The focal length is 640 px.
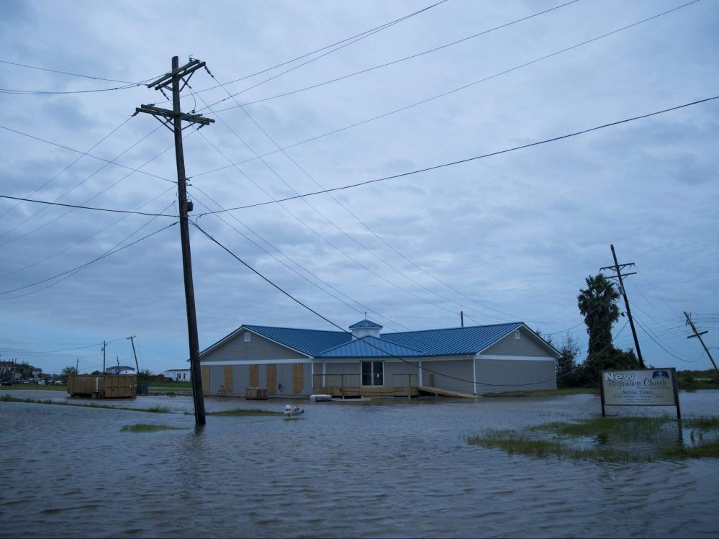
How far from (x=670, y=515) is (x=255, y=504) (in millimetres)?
5269

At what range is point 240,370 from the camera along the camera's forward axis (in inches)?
2006

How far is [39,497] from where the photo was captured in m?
9.17

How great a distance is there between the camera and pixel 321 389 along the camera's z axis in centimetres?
4471

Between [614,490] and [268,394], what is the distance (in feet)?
126

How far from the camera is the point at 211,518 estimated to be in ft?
26.0

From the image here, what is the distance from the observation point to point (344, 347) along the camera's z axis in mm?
47966

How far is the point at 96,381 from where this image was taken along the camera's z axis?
41.0m

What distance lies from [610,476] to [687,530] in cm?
353

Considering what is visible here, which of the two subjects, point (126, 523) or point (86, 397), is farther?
point (86, 397)

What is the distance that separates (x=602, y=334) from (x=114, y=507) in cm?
5399

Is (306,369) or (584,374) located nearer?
(306,369)

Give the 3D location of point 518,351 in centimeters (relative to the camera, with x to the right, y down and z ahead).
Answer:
(1226, 634, 4957)

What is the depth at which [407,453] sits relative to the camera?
1423 cm

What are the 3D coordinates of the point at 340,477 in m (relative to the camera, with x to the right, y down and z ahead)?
(-0.32, 3.57, 11.01)

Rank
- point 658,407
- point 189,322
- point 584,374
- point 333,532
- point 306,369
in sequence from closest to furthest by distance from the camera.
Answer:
1. point 333,532
2. point 189,322
3. point 658,407
4. point 306,369
5. point 584,374

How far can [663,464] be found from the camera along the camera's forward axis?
11.6 m

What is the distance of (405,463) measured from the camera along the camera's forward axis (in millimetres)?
12648

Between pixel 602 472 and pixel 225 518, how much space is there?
21.5ft

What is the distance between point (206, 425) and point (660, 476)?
1529cm

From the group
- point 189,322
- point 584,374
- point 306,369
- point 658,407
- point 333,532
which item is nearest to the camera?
point 333,532

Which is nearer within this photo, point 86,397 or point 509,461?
point 509,461

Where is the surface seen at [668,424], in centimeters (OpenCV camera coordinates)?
(919, 460, 1910)
